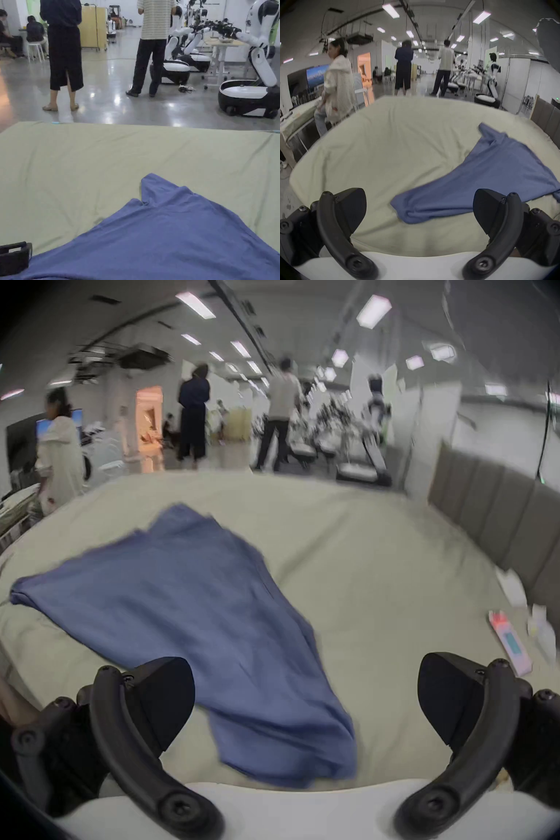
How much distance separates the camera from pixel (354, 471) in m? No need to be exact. 2.3 m
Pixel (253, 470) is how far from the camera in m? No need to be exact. 3.1 m
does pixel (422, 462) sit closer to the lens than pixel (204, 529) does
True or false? false
